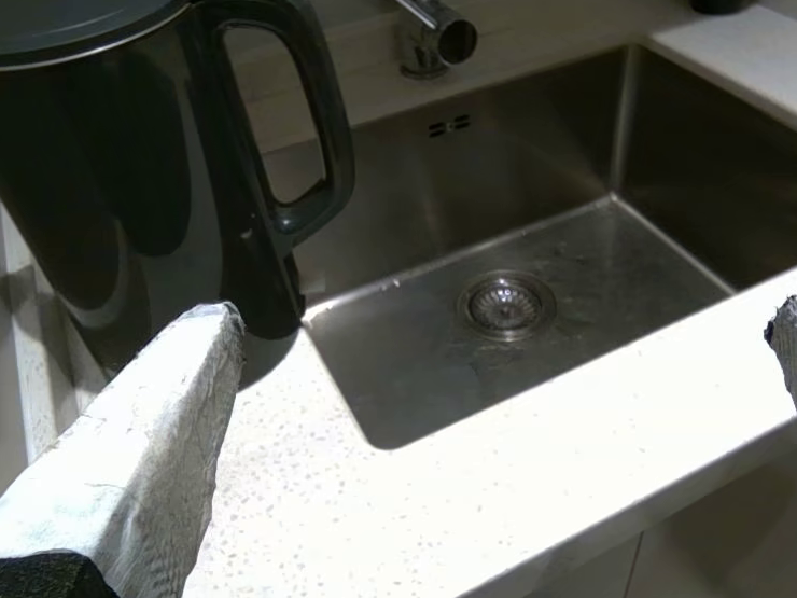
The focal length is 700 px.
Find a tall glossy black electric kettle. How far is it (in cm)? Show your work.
Position in the image: (122, 156)
Endpoints: (18, 231), (320, 24)
Size in the image = sqrt((320 - 18)**2 + (231 - 24)**2) = 366 px
Actual size ~ 19.0 cm
Depth = focal length * actual size / size in the image = 700 * 19.0 / 366 = 36.3 cm
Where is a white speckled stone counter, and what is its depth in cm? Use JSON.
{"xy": [359, 544], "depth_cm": 37.5}
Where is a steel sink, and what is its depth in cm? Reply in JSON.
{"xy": [509, 284], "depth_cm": 84.5}
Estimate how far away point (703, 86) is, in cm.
74.5
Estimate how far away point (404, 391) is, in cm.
73.9
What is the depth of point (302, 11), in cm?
34.5
